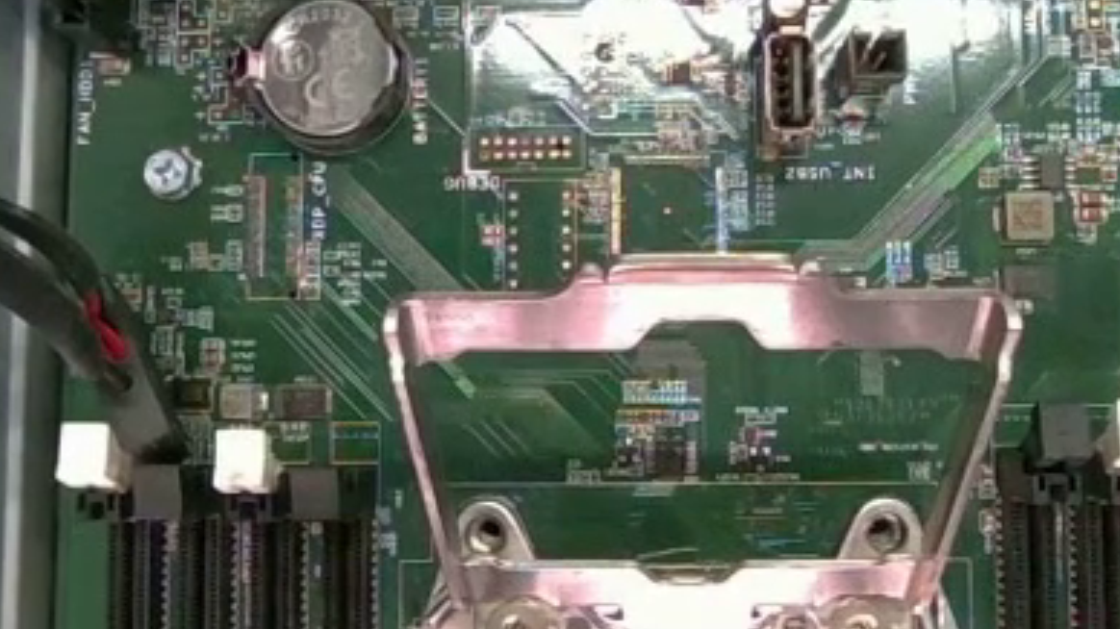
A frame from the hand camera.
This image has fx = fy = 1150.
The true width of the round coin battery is 2 cm.
